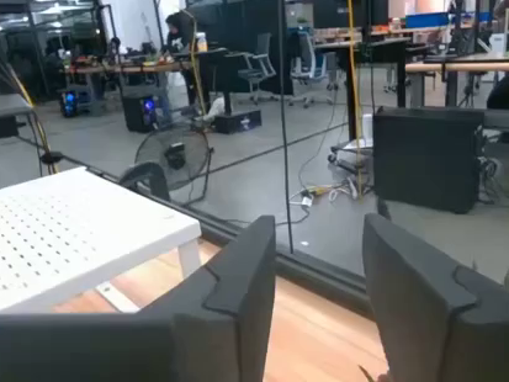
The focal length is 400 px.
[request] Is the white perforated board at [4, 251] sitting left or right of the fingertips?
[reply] left
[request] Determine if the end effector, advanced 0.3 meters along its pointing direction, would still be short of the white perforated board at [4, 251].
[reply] no
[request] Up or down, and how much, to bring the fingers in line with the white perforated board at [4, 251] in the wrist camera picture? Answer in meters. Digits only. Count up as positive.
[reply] -0.089
